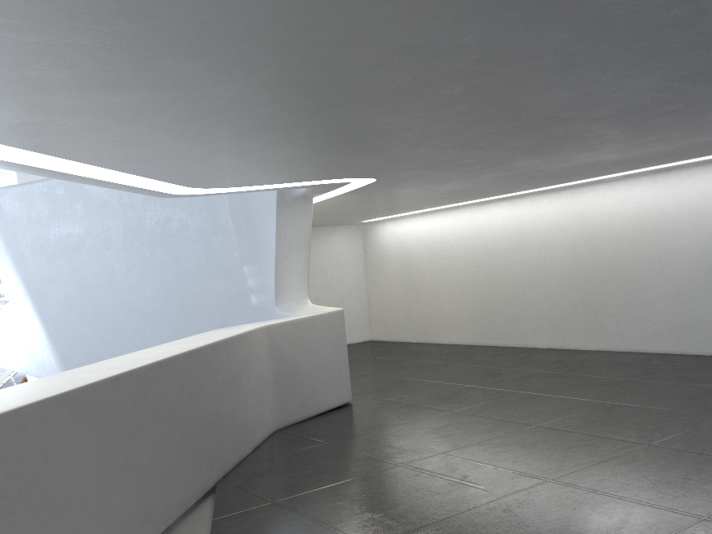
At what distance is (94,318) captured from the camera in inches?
772

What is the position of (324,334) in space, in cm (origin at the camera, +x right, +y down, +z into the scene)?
(-54, 118, 1253)

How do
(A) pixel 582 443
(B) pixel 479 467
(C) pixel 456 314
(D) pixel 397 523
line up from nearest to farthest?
(D) pixel 397 523 → (B) pixel 479 467 → (A) pixel 582 443 → (C) pixel 456 314

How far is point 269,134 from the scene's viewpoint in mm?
7155

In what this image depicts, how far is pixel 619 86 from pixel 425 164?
13.7 feet

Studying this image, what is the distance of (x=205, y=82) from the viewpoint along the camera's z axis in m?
5.08

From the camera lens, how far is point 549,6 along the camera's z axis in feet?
14.6

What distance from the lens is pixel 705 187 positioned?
563 inches

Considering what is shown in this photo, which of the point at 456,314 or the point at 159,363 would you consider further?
the point at 456,314

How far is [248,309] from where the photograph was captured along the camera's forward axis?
1696cm

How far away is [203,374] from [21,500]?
11.8 ft

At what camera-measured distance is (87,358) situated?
65.0ft

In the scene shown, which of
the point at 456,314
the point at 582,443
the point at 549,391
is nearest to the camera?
the point at 582,443

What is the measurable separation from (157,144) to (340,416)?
6453 millimetres

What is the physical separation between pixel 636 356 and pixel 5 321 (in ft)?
72.9

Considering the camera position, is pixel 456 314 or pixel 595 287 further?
pixel 456 314

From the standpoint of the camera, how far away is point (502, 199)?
18637 millimetres

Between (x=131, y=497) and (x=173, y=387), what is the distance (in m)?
1.40

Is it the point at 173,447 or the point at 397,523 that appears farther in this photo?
the point at 173,447

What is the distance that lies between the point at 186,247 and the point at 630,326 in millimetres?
10535

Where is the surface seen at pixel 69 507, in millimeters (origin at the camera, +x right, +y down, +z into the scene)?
(-2244, 1887, 5656)

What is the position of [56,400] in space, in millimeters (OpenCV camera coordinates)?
(-2332, 1038, 5628)

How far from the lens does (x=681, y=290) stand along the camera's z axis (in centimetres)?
1488
